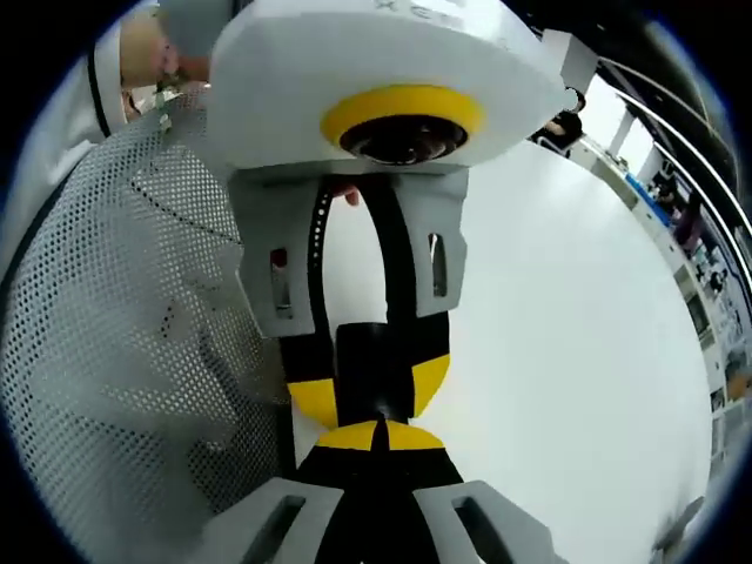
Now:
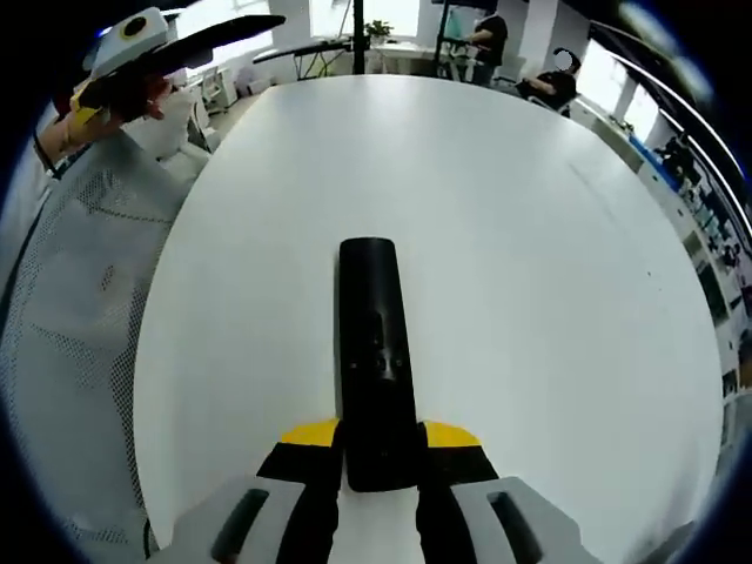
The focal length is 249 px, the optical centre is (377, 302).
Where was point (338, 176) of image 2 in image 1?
[483, 244]
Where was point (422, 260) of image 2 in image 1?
[563, 335]
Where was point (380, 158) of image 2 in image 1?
[503, 227]
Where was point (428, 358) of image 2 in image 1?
[577, 407]
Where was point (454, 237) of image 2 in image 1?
[573, 315]
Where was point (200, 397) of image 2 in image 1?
hidden
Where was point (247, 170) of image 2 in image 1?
hidden
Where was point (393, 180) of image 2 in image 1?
[523, 256]
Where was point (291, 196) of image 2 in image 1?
hidden
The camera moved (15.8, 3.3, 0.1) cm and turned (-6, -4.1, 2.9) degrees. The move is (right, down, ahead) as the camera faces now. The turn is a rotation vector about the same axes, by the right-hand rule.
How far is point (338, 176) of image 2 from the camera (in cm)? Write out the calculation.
Match in image 1: (483, 244)
Lens distortion: too large to triangulate
Depth ≈ 21.7 cm
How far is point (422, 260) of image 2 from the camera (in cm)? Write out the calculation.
Match in image 1: (563, 335)
Lens distortion: too large to triangulate
Depth ≈ 17.5 cm
